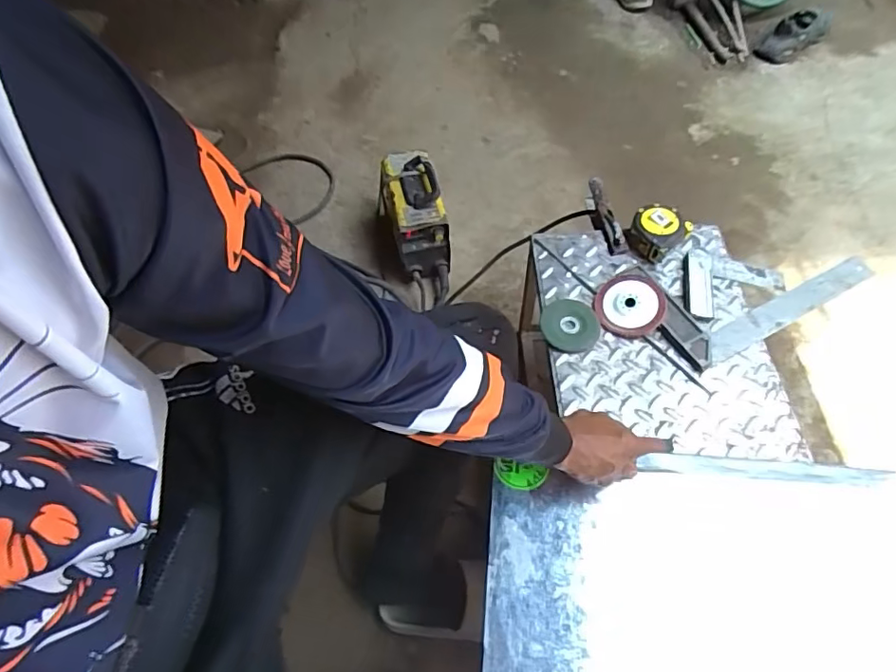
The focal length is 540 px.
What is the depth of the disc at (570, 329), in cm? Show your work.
Edges: (539, 326), (601, 326)
Actual span ≈ 8.9 cm
Span in the image = 601 − 539 = 62 px
Depth = focal length × actual span ÷ span in the image = 540 × 8.9 ÷ 62 = 77.5 cm
